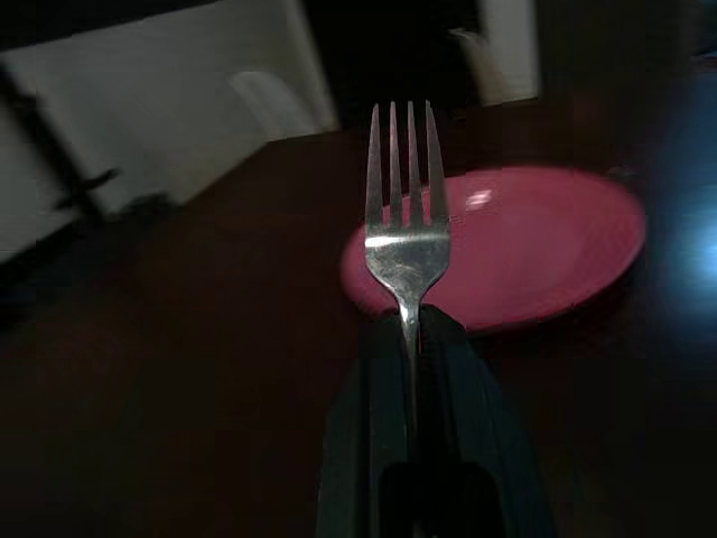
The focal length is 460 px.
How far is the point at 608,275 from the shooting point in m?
0.269

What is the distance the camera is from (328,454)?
7.1cm

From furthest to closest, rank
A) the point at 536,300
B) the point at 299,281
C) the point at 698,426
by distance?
the point at 299,281, the point at 536,300, the point at 698,426

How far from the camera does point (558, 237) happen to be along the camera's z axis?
0.328 metres

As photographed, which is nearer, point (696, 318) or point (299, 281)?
point (696, 318)

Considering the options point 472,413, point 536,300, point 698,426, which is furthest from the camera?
point 536,300

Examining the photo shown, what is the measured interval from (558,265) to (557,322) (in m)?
0.069

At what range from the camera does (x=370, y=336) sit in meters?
0.091

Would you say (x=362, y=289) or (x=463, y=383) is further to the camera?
(x=362, y=289)

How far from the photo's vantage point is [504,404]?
0.075 metres

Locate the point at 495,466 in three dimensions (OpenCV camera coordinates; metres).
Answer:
(0.019, 0.029, 0.065)

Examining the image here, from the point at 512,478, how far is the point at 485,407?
0.038 feet

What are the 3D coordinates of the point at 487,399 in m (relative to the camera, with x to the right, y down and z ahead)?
(0.021, 0.022, 0.075)

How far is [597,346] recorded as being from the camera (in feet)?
0.771

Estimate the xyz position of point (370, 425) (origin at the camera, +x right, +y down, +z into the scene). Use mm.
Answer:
(2, 25, 72)

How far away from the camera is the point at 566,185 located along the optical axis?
36.8cm

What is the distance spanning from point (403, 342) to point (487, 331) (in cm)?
17.9

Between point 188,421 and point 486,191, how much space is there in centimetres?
29.3

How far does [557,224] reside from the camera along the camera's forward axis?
0.337m

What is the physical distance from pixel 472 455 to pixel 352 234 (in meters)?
0.376

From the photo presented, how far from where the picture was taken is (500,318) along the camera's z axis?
26.3 centimetres

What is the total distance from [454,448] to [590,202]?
324 mm

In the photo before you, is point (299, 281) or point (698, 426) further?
point (299, 281)
